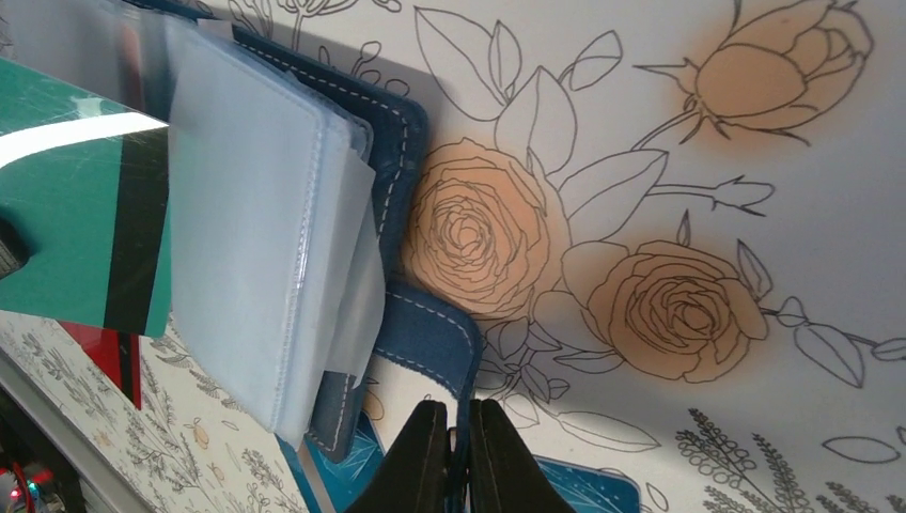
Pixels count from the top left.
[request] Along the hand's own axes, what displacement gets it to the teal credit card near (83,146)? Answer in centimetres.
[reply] 9.9 cm to the left, 4.8 cm up and 4.4 cm forward in the hand's frame.
